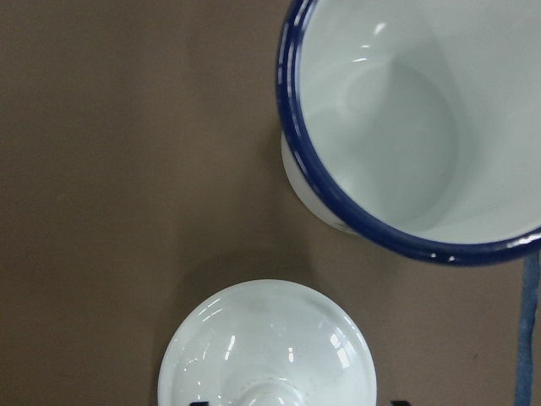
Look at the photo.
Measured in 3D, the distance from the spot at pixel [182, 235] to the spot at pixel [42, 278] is 7.7 cm.
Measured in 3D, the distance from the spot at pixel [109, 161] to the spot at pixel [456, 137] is 17.8 cm.
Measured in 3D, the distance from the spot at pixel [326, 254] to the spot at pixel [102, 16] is 17.8 cm.
